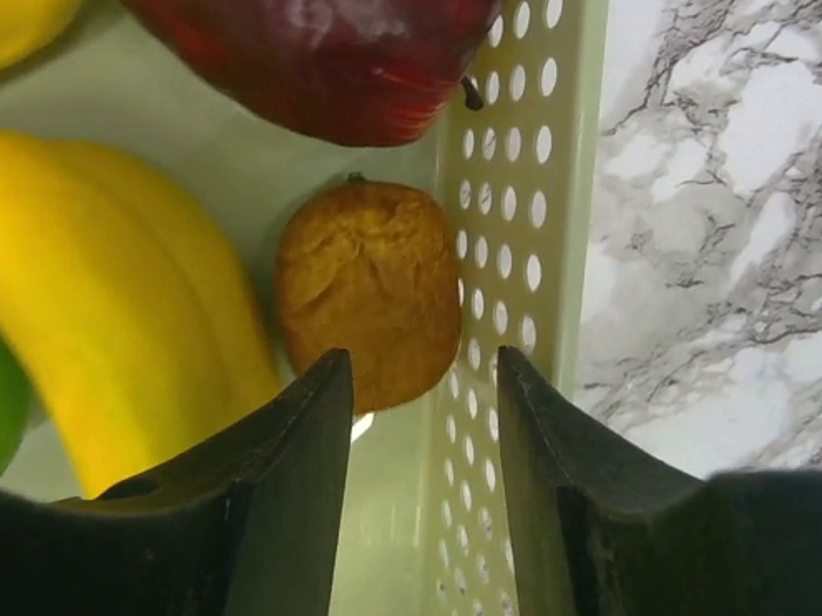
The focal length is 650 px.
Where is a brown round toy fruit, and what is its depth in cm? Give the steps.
Location: (366, 261)
Opposite edges: (363, 179), (371, 410)
Span in the image = sqrt((371 - 363)^2 + (410 - 179)^2) = 231 px
Actual span: about 6.3 cm
Depth = focal length * actual span / span in the image = 650 * 6.3 / 231 = 17.7 cm
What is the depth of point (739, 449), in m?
0.28
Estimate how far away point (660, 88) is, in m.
0.23
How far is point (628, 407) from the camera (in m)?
0.26
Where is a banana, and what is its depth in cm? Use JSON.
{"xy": [107, 278], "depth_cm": 14.1}
